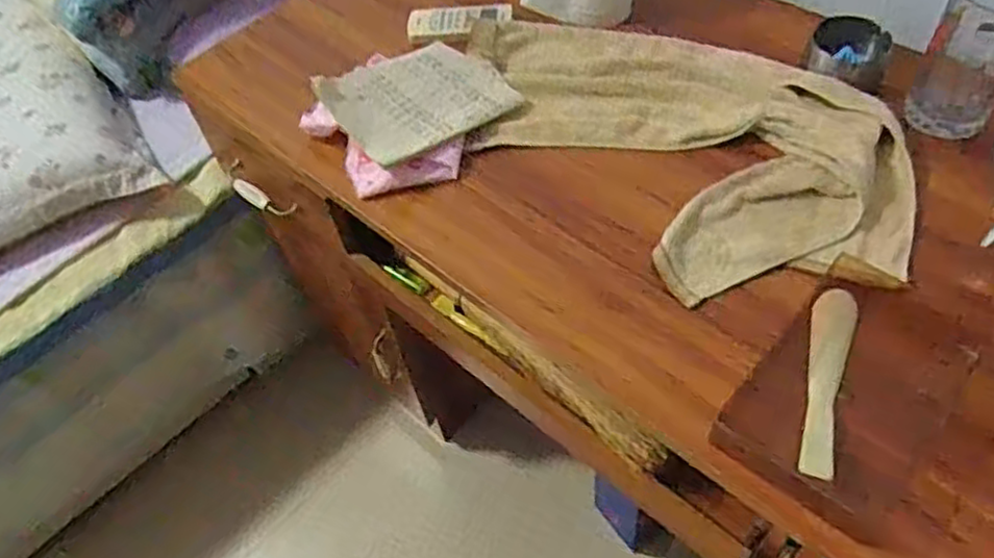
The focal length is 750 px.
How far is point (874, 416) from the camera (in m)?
0.59
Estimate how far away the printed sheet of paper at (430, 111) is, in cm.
82.5
